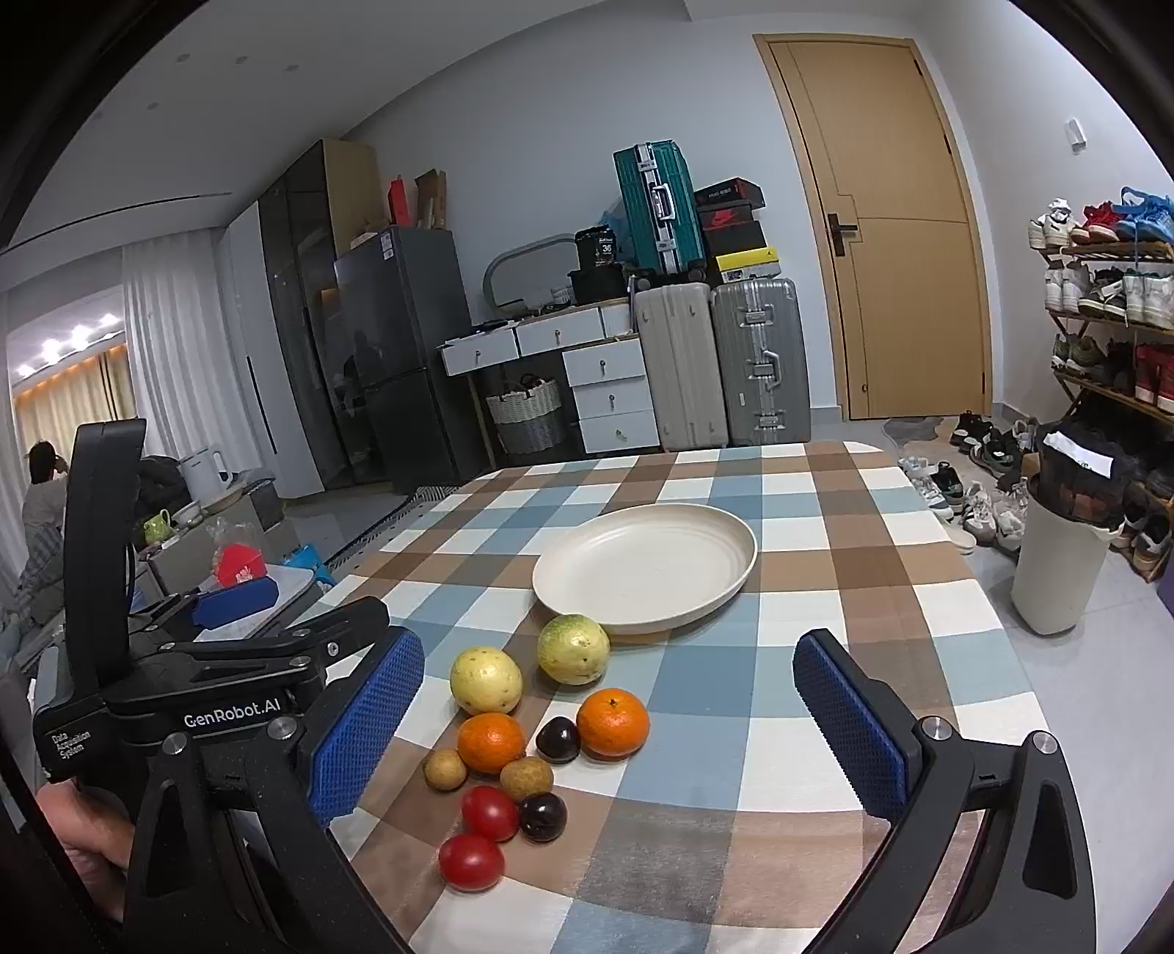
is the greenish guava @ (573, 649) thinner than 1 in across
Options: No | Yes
No
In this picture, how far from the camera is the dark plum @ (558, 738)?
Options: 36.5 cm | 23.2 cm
23.2 cm
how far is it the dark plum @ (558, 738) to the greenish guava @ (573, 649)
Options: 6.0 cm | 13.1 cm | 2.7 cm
6.0 cm
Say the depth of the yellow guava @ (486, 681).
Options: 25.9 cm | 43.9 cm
25.9 cm
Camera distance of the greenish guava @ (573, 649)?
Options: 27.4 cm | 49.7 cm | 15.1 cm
27.4 cm
